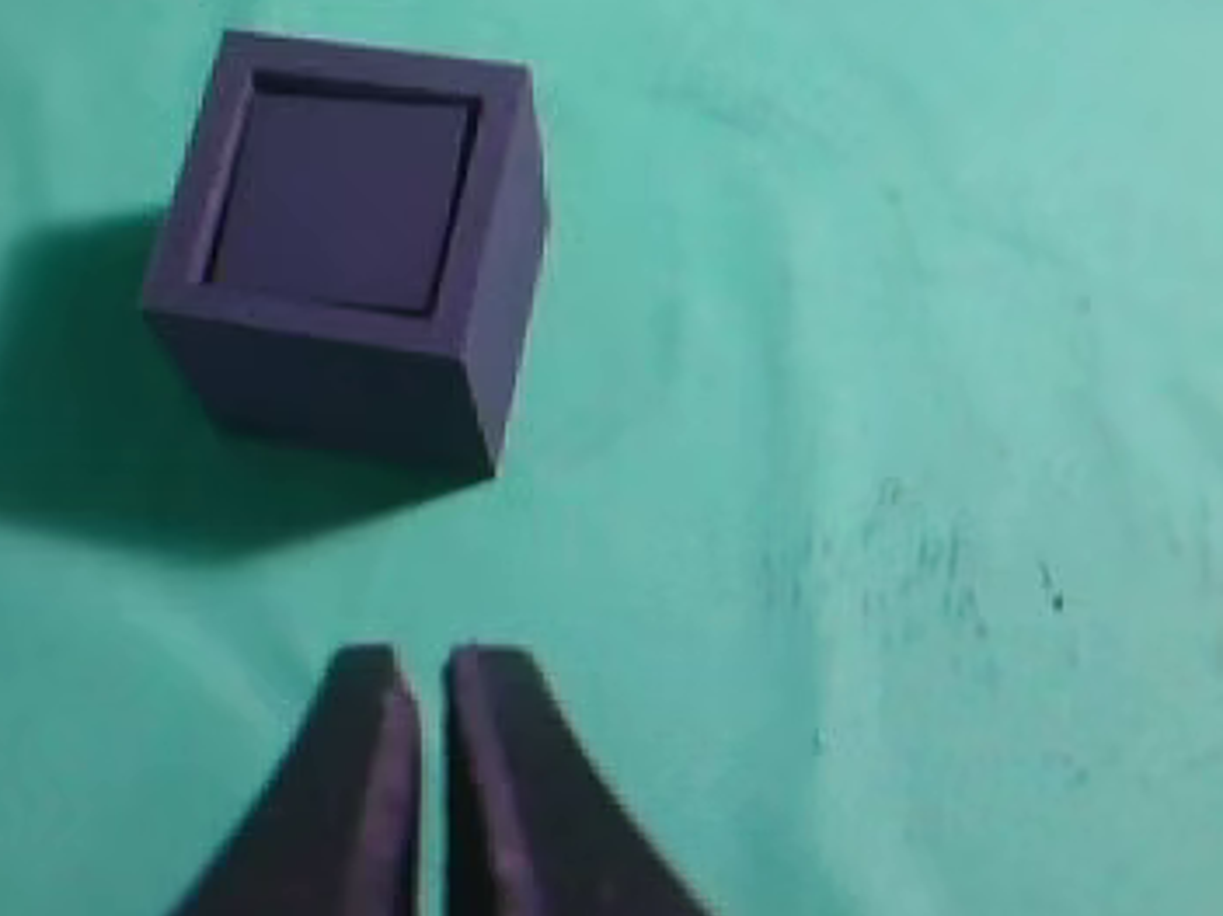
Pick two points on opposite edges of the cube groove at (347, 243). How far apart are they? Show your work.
Actual size ≈ 10.7 cm
Endpoints: (312, 443), (383, 49)
Size in the image = √((383 − 312)² + (443 − 49)²) = 400 px
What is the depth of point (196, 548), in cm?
46.1
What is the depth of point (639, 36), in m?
0.515
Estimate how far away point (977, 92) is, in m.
0.492
